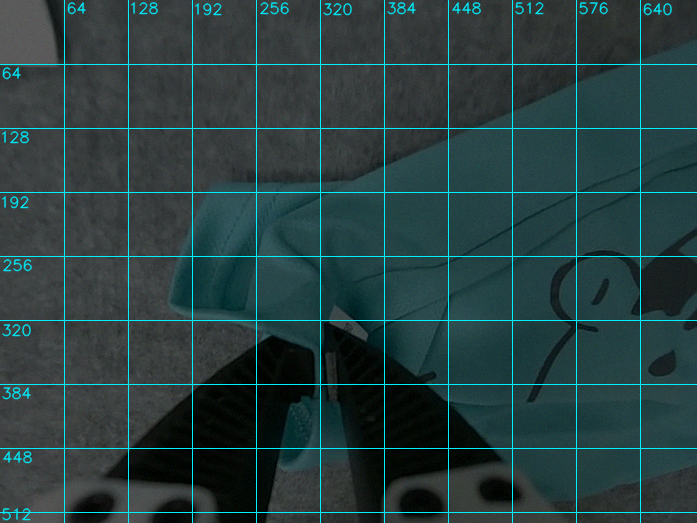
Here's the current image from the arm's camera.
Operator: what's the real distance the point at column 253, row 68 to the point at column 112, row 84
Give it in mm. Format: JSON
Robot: {"value_mm": 42}
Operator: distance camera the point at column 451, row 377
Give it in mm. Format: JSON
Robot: {"value_mm": 171}
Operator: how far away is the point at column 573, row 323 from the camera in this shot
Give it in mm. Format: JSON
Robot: {"value_mm": 165}
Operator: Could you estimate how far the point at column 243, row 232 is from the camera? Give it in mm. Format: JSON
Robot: {"value_mm": 151}
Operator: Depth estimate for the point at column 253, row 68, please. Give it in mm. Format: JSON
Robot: {"value_mm": 148}
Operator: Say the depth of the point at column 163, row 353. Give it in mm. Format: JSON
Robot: {"value_mm": 184}
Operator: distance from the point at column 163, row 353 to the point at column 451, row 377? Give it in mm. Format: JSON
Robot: {"value_mm": 104}
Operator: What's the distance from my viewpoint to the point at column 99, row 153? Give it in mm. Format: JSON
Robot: {"value_mm": 157}
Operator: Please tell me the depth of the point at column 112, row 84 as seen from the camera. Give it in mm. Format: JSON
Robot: {"value_mm": 149}
